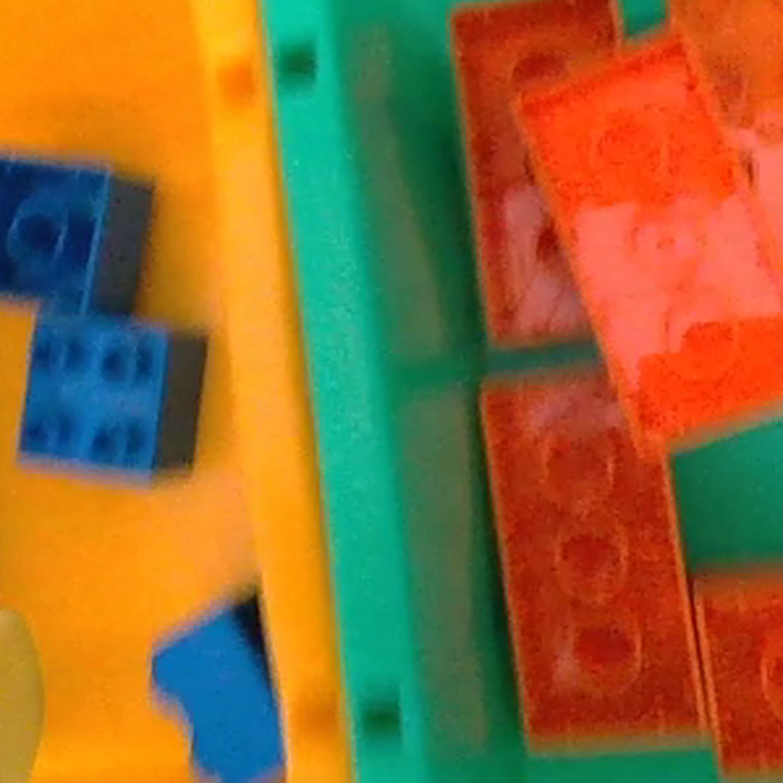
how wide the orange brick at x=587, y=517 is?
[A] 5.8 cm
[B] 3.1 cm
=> [B] 3.1 cm
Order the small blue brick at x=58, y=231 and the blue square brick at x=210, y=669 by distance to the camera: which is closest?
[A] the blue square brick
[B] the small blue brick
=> [A] the blue square brick
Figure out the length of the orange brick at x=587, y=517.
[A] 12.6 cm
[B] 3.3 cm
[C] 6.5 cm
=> [C] 6.5 cm
